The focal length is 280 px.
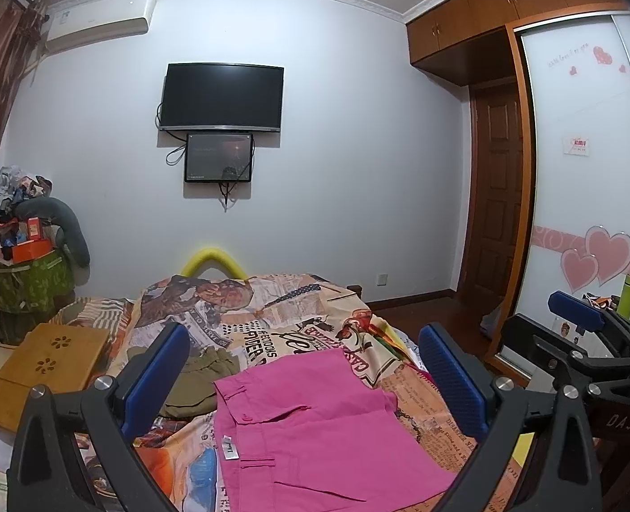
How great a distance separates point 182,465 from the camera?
0.30 metres

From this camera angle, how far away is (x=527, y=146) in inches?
39.98

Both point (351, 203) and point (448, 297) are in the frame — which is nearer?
point (351, 203)

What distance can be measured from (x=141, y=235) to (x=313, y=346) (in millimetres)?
1371

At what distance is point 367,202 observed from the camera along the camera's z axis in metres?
1.95

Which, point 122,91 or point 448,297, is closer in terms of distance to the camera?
point 122,91

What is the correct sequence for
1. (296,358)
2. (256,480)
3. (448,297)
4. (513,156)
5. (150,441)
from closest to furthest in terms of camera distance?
(256,480) < (150,441) < (296,358) < (513,156) < (448,297)

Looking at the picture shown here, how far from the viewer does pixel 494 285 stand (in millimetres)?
1964

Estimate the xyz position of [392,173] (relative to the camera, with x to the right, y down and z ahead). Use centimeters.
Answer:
(58.8, -61.6, 196.4)

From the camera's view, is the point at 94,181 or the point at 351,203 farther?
the point at 351,203

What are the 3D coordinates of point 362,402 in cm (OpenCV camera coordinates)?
(9.2, 27.6, 46.2)

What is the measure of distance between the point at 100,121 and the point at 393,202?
7.051 feet

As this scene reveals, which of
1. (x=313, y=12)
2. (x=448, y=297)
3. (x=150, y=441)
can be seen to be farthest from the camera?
(x=448, y=297)

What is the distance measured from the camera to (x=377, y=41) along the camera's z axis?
1.65m

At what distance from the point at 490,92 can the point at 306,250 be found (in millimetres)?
2126

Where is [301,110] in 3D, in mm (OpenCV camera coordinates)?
(-82, -945, 1614)

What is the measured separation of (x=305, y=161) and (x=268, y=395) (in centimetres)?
151.6

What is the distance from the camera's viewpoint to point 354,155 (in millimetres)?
1822

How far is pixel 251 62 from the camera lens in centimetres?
141.7

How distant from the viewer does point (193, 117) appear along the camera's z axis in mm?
1337

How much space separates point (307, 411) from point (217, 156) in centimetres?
142.9

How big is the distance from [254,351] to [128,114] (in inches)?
62.68

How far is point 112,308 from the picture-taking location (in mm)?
899
